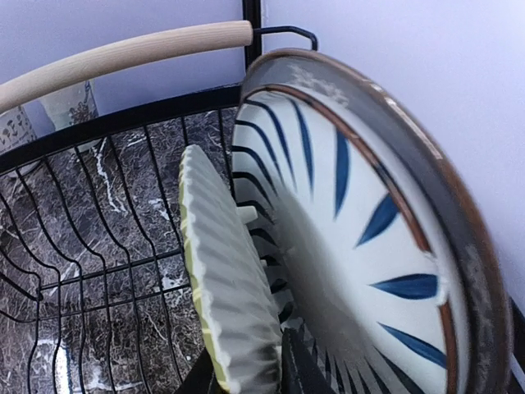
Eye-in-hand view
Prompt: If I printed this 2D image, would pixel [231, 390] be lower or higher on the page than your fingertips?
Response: Lower

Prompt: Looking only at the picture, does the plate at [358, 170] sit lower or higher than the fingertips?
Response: Higher

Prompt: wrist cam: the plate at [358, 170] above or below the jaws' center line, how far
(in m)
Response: up: 0.060

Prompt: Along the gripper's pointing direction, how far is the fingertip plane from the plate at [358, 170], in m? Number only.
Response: 0.014

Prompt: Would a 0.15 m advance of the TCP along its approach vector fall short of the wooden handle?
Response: No

